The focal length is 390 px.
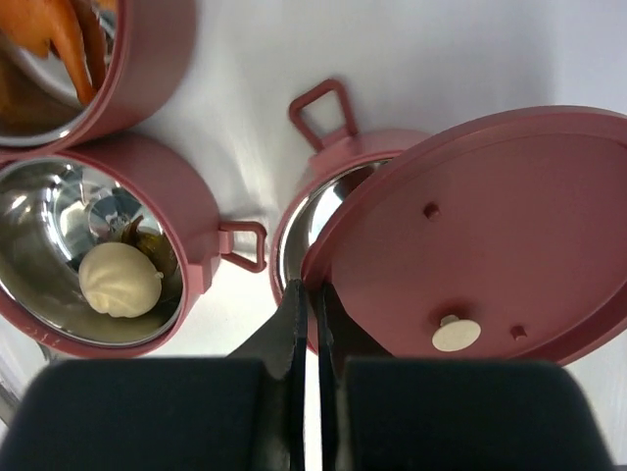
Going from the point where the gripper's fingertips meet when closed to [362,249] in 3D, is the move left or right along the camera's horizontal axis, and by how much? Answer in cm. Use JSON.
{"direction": "right", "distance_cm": 1.8}

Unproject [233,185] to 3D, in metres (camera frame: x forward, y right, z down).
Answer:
(0.268, -0.059, -0.037)

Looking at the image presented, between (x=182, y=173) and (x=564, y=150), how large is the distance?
212 mm

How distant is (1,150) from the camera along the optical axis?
17.7 cm

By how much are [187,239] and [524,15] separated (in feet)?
0.750

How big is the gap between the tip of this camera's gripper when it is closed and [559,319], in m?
0.116

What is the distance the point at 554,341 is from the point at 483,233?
83mm

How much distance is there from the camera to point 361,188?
118 millimetres

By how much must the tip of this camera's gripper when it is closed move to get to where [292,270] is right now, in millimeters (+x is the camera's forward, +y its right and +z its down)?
(87, -14, -1)

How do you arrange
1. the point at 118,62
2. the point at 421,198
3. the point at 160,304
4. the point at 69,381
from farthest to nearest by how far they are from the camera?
the point at 160,304, the point at 118,62, the point at 421,198, the point at 69,381

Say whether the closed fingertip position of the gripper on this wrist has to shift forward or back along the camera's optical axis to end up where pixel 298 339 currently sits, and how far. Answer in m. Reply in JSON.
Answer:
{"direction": "back", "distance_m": 0.060}

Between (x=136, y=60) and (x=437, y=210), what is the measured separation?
13.9cm

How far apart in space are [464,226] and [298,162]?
144 millimetres

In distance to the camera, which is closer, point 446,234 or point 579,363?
point 446,234

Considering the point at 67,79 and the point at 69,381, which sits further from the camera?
the point at 67,79

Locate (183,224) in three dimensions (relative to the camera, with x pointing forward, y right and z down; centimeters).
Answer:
(22.6, -7.9, -0.9)

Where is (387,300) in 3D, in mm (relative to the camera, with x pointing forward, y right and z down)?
(158, 29, 25)

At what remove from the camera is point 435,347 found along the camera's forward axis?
0.585ft

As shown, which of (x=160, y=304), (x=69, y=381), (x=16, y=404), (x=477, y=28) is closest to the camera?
(x=69, y=381)

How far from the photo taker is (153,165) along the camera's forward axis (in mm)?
233

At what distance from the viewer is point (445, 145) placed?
107mm

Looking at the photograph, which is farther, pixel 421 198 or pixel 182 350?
pixel 182 350

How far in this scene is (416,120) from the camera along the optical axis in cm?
23.9

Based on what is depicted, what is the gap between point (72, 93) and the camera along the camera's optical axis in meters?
0.249

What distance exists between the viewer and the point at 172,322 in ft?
0.815

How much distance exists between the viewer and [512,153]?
4.69 inches

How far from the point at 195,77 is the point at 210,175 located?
0.063 m
